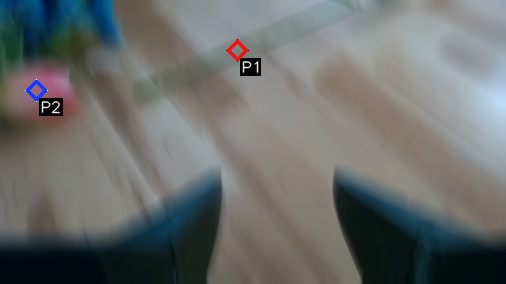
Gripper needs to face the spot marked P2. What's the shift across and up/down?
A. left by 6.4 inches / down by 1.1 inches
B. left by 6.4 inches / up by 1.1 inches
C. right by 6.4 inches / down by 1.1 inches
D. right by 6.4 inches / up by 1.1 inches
B.
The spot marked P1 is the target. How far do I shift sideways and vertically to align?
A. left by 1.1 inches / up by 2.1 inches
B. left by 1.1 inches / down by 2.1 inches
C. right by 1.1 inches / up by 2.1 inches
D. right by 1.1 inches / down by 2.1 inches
A.
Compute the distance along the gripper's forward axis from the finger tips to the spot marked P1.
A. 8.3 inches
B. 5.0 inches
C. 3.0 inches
B.
